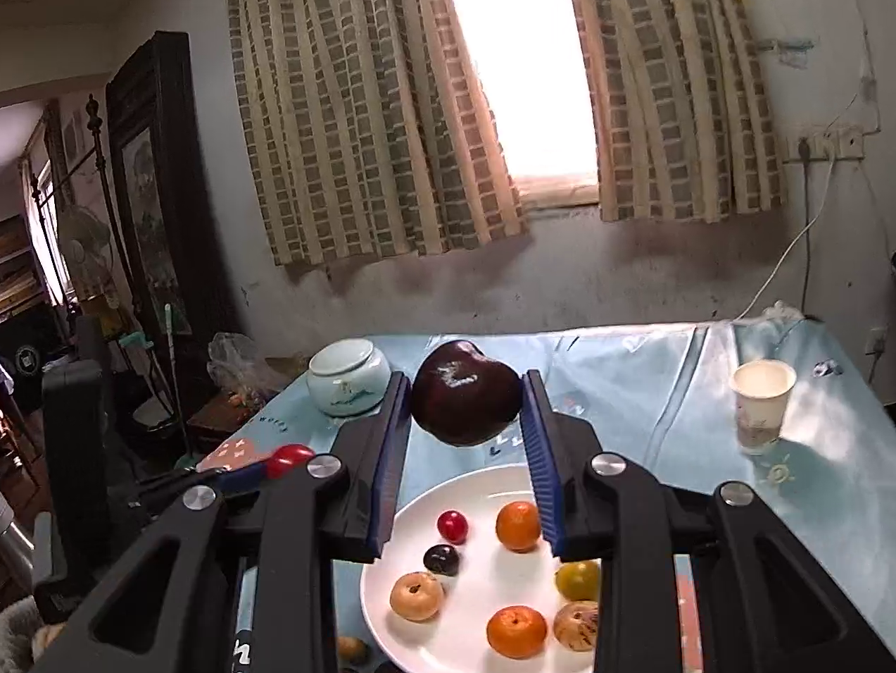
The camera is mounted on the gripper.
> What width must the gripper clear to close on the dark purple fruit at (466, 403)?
3.1 cm
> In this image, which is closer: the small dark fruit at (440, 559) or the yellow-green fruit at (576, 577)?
The yellow-green fruit
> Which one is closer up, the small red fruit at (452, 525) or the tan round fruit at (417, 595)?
The tan round fruit
